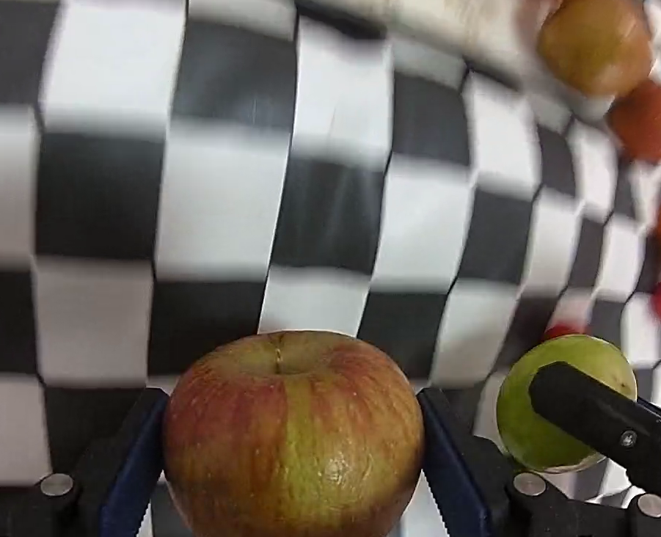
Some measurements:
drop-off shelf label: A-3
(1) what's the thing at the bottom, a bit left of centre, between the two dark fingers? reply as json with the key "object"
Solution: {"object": "apple"}
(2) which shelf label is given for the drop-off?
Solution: shelf A-3
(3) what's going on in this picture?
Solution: a gripper is holding a red and green apple over a black and white checkered surface, with a green round fruit and some other reddish and orange ones off to the right.
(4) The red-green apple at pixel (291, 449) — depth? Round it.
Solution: approximately 0.08 m
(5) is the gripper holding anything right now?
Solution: yes, it has something between its fingers.
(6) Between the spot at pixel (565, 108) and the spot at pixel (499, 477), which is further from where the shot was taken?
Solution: the spot at pixel (565, 108)
